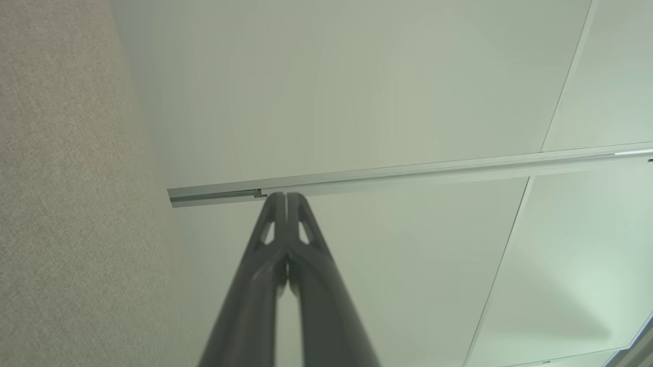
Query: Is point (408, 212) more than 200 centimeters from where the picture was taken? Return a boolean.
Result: false
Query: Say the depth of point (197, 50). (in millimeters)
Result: 630 millimeters
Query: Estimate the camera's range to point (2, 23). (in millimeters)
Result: 168 millimeters
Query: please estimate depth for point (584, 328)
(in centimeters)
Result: 135.5 centimeters
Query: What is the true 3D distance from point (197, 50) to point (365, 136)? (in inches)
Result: 16.6 inches
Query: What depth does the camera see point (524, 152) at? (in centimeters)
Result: 83.9 centimeters
